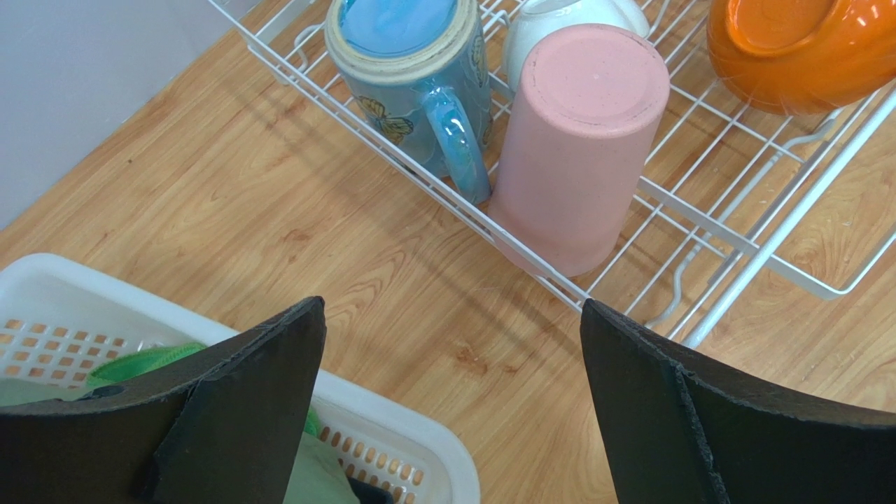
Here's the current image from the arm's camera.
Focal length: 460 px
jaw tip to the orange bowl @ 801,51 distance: 0.246 metres.
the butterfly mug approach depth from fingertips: 0.146 metres.
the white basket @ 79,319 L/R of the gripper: Left.
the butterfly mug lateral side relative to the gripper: Left.
